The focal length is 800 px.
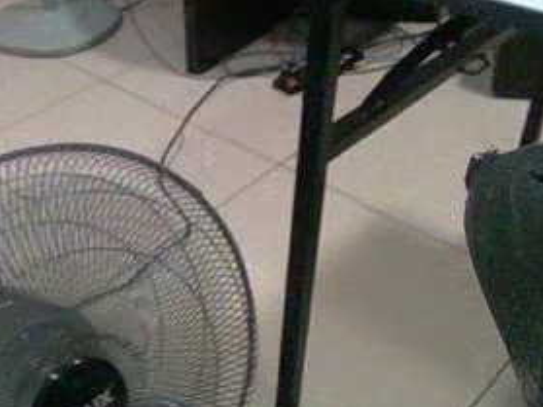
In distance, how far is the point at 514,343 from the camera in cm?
9.7

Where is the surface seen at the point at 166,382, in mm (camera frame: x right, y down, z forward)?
(-107, 179, 821)

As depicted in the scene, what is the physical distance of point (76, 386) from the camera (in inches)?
26.66

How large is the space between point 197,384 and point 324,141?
0.289 metres

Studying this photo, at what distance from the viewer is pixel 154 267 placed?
0.779m

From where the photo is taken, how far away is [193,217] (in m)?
0.773

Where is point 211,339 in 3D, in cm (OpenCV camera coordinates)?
(-6.3, 13.8, 83.2)

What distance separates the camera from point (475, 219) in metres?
0.106

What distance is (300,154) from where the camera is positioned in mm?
755

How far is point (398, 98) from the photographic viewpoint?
80.1 cm

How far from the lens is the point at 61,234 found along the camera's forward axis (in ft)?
2.406

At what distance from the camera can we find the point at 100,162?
70.7cm

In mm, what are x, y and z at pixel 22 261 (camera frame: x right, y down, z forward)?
(-232, 55, 731)
